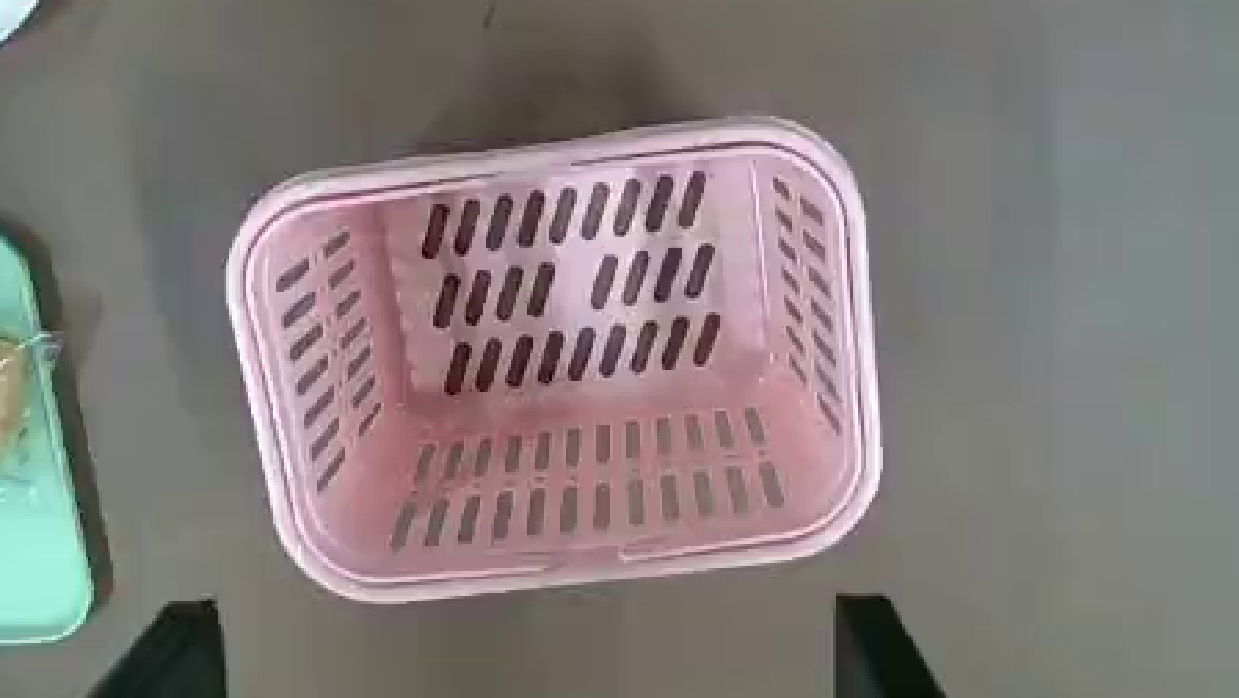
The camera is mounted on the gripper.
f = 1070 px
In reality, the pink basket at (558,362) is 274 millimetres wide.
